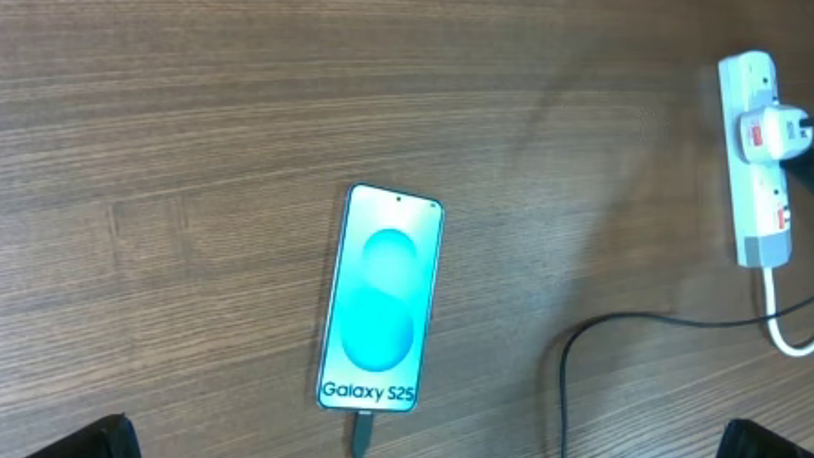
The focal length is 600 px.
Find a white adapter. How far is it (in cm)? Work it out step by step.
Pixel: (767, 138)
Opposite edges: (760, 52), (780, 264)
Size in the image = √((780 − 760)² + (264 − 52)²) = 213 px
Physical size ≈ 20.1 cm
Distance from the camera = focal length × physical size / size in the image = 600 × 20.1 / 213 = 56.6 cm
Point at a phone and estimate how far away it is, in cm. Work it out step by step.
Pixel: (392, 226)
Opposite edges: (364, 410), (396, 190)
Size in the image = √((396 − 364)² + (410 − 190)²) = 222 px
Physical size ≈ 14.4 cm
Distance from the camera = focal length × physical size / size in the image = 600 × 14.4 / 222 = 38.9 cm
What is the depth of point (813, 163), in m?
0.543
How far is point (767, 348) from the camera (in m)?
0.594
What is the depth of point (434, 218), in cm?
40.8
